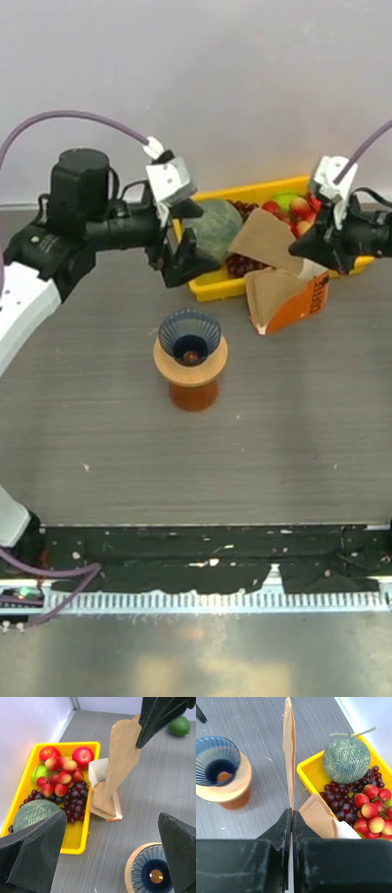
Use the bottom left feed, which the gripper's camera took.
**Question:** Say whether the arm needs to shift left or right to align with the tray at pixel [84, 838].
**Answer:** Left.

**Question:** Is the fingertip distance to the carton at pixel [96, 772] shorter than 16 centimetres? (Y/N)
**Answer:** N.

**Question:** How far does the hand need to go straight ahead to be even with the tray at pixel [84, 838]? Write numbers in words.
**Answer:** Ten centimetres.

